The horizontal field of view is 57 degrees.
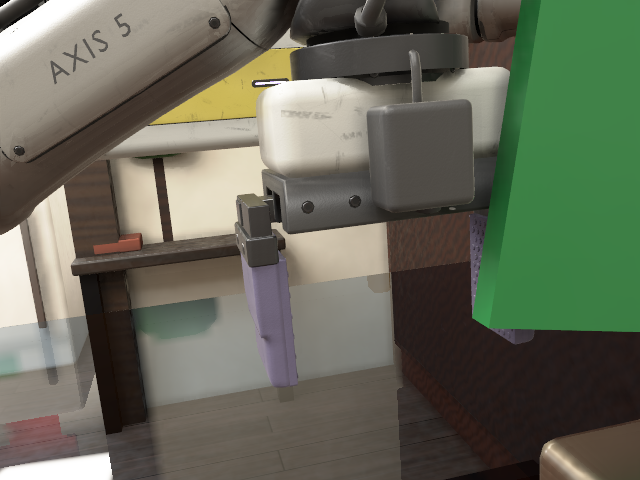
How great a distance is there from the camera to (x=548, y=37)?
0.196 metres

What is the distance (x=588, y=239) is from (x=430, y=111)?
0.077 m

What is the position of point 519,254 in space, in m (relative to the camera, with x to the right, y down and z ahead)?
(0.071, 0.005, 0.209)

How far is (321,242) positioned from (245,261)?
7.658 ft

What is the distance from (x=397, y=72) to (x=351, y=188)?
0.143 feet

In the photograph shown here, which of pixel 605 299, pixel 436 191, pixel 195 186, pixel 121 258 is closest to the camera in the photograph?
pixel 436 191

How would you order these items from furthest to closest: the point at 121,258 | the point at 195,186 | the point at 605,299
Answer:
the point at 195,186, the point at 121,258, the point at 605,299

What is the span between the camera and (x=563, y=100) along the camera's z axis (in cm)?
20.2

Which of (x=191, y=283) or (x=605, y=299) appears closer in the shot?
(x=605, y=299)

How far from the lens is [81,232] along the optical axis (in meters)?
2.215

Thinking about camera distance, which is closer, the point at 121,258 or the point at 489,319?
the point at 489,319

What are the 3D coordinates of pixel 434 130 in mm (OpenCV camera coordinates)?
(38, -36, 195)

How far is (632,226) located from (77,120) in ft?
0.708

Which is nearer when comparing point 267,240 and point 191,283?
point 267,240

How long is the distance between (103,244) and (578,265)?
222.4cm

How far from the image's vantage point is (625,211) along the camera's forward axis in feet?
0.711

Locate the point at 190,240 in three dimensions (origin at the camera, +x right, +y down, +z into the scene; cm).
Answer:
(-52.6, 0.2, 240.3)

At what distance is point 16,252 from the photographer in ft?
9.344

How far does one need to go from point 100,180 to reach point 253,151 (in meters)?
0.607

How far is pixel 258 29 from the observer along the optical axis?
0.221 meters

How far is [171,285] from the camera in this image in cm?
245.4

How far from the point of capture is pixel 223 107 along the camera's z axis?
634 millimetres

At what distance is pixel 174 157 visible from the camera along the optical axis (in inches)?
92.84
